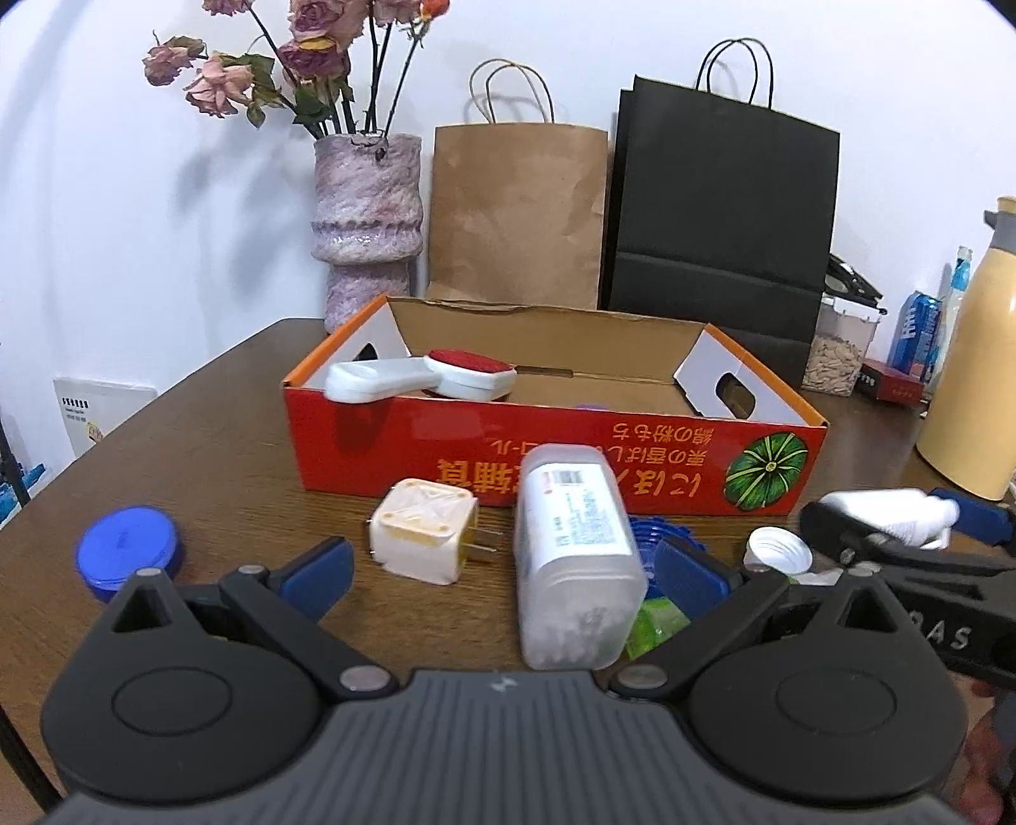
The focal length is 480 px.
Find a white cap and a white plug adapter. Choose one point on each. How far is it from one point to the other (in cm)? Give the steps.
White cap: at (778, 552), depth: about 22.4 cm
White plug adapter: at (421, 540), depth: about 20.7 cm
Offset in the image plane: about 18.9 cm
Depth offset = 22.4 - 20.7 = 1.7 cm
Distance = sqrt(offset in the image plane^2 + depth offset^2) = sqrt(18.9^2 + 1.7^2) = 19.0 cm
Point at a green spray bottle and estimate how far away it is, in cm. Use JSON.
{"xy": [654, 627], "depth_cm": 16.7}
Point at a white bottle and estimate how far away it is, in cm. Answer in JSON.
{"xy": [882, 508], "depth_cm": 13.8}
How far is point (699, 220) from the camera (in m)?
0.436
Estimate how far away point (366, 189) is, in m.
0.441
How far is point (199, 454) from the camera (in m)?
0.296
